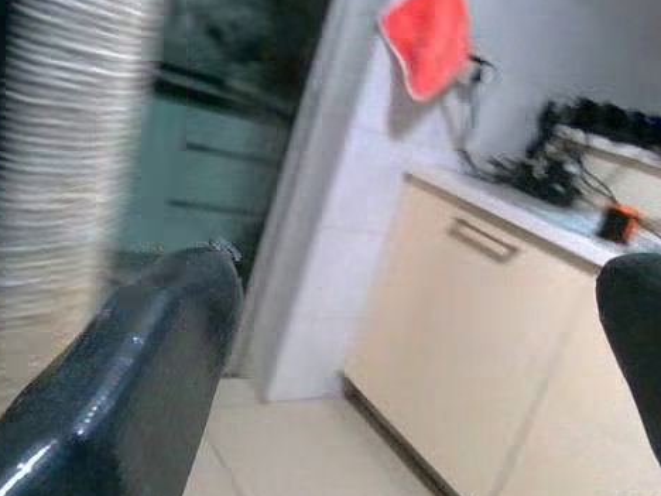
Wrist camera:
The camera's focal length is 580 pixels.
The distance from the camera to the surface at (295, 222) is 131 cm.
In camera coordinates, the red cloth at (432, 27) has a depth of 112 cm.
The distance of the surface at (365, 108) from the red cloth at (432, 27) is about 21 cm.
